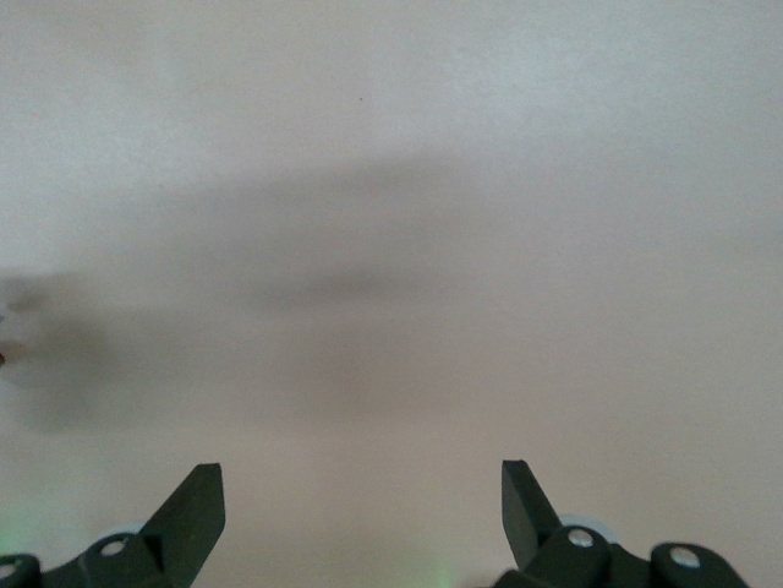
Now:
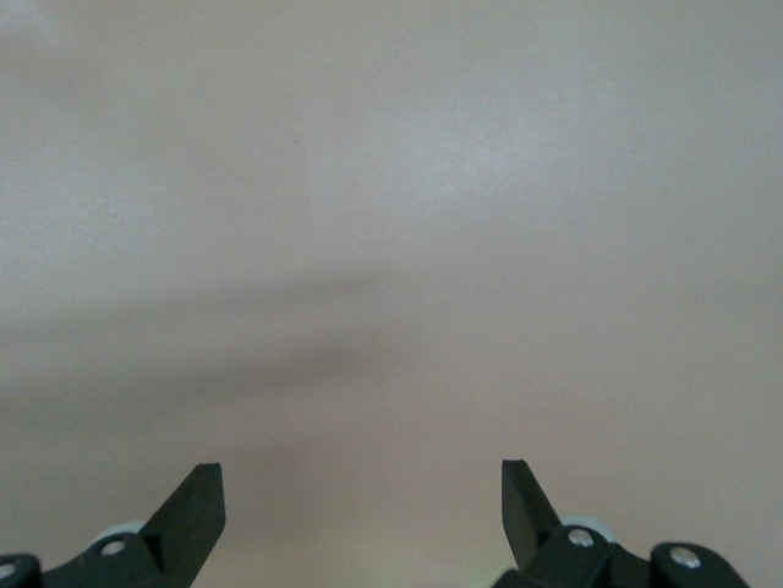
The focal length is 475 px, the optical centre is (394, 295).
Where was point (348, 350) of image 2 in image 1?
[416, 341]
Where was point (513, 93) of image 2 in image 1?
[643, 33]
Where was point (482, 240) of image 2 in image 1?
[583, 223]
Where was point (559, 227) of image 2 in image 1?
[684, 209]
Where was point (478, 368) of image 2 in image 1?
[564, 367]
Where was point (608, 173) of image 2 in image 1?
[762, 140]
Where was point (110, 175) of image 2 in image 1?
[153, 141]
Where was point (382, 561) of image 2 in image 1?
[443, 547]
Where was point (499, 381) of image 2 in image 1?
[587, 383]
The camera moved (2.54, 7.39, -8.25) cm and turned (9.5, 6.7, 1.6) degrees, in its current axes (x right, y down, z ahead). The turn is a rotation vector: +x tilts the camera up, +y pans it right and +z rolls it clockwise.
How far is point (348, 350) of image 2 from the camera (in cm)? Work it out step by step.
Match in image 1: (416, 341)
Lens distortion: small
Without the rotation = (416, 341) rotated by (-9.5, -6.7, -1.6) degrees = (363, 423)
Disparity in y = 423 - 350 = 73 px
Pixels from centre = 423 - 295 = 128 px
Depth = (focal length * move down - pixels from centre * move ahead) / disparity = (475 * 7.39 - 128 * (-8.25)) / 73 = (3510.25 - (-1056)) / 73 = 4566.25 / 73 = 62.6 cm
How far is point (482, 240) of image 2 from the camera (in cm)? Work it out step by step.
Match in image 1: (583, 223)
Lens distortion: small
Without the rotation = (583, 223) rotated by (-9.5, -6.7, -1.6) degrees = (518, 299)
Disparity in y = 299 - 240 = 59 px
Pixels from centre = 299 - 295 = 4 px
Depth = (focal length * move down - pixels from centre * move ahead) / disparity = (475 * 7.39 - 4 * (-8.25)) / 59 = (3510.25 - (-33)) / 59 = 3543.25 / 59 = 60.1 cm
